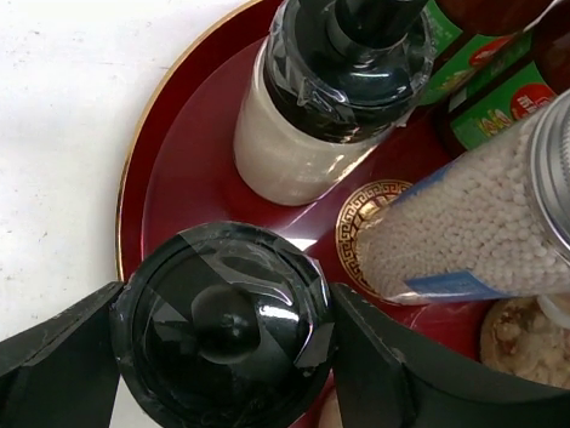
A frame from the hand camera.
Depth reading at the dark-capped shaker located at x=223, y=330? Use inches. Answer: Estimated at 4.2 in.
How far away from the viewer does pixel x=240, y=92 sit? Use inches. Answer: The depth is 10.8 in.
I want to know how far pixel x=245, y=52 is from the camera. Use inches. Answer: I'd say 10.9 in.
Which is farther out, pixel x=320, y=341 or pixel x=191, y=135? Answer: Pixel x=191, y=135, I'd say.
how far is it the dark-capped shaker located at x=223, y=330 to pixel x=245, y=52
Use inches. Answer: It comes to 8.2 in.
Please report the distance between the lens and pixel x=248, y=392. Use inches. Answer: About 4.6 in.
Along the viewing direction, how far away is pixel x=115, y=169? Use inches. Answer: 9.9 in, roughly.
